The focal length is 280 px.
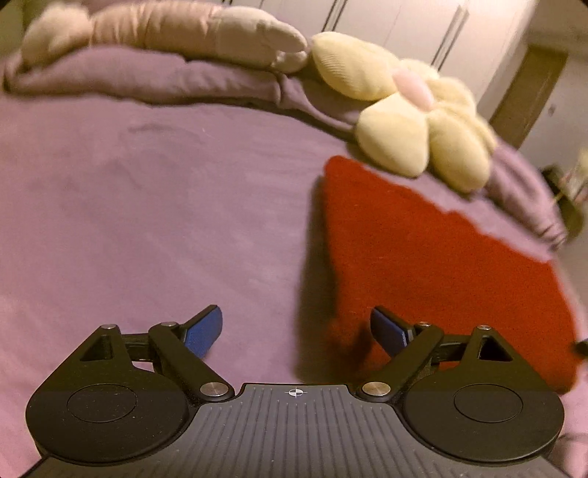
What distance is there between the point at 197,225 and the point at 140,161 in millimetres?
121

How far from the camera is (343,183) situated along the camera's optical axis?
292mm

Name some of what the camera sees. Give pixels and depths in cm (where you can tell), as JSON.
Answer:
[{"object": "long pink plush", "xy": [176, 33], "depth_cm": 36.1}, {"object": "red knitted garment", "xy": [441, 265]}, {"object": "purple bed", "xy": [146, 202], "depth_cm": 23.2}]

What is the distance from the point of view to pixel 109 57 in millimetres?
322

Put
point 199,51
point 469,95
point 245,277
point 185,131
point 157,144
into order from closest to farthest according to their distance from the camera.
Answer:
point 245,277
point 157,144
point 185,131
point 199,51
point 469,95

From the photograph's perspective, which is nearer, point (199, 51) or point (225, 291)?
point (225, 291)

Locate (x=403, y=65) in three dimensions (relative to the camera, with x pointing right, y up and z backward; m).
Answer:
(0.299, 0.489, -0.600)

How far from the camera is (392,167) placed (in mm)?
452

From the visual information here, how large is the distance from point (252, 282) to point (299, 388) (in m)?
0.156

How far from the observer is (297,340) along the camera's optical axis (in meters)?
0.193

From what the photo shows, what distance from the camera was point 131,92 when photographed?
35.5 centimetres

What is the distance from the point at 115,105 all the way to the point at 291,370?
45.2cm

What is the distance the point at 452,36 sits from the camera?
1273 millimetres

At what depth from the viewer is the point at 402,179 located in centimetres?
45.4

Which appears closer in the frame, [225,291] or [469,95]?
[225,291]

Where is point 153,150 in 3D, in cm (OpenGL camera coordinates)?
(-17.0, 11.2, -28.8)

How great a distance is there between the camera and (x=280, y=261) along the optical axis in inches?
9.48

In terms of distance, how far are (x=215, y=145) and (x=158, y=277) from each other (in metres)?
0.213
